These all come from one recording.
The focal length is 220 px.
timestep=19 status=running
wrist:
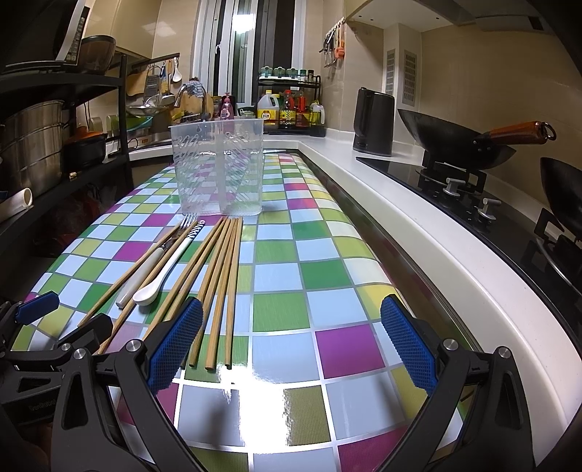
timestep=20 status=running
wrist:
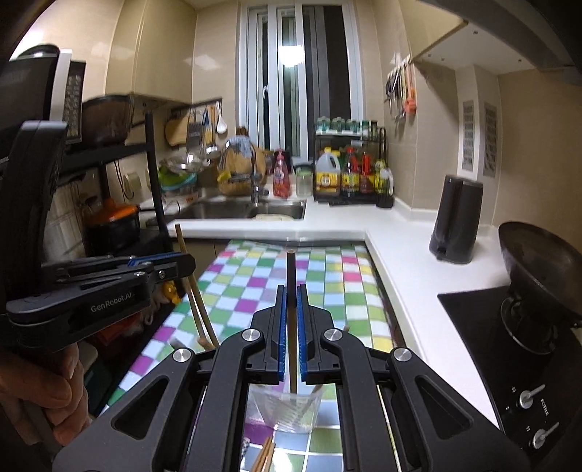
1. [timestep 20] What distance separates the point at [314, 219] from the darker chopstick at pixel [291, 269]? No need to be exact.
812 mm
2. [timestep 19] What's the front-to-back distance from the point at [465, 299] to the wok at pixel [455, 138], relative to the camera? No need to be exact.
184 mm
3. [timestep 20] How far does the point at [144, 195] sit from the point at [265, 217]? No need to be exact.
755 mm
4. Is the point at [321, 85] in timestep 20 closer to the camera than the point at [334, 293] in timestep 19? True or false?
false
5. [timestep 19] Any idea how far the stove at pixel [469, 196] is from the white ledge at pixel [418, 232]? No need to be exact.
300 mm
